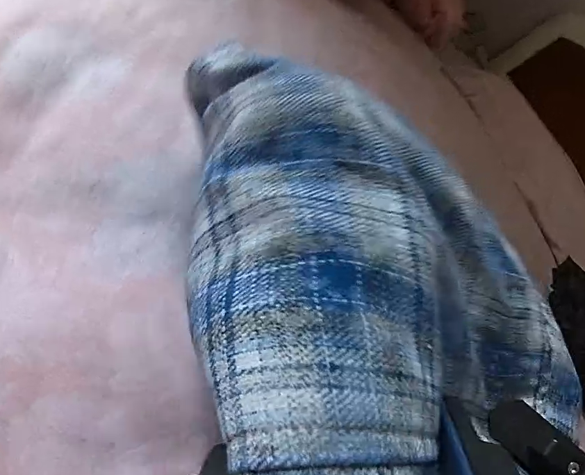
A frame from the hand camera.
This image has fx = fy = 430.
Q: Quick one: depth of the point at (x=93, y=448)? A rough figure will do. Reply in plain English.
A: The camera sees the point at (x=93, y=448) at a depth of 10 centimeters.
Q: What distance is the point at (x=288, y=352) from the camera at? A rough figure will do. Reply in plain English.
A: The range from the camera to the point at (x=288, y=352) is 9 centimeters.
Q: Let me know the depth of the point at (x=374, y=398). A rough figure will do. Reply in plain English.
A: Looking through the camera, the point at (x=374, y=398) is about 9 centimeters away.
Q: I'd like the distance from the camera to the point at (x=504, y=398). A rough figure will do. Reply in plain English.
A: The point at (x=504, y=398) appears at a camera distance of 13 centimeters.
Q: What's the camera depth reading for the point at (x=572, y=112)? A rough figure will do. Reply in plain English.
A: Seen from the camera, the point at (x=572, y=112) lies at a depth of 107 centimeters.
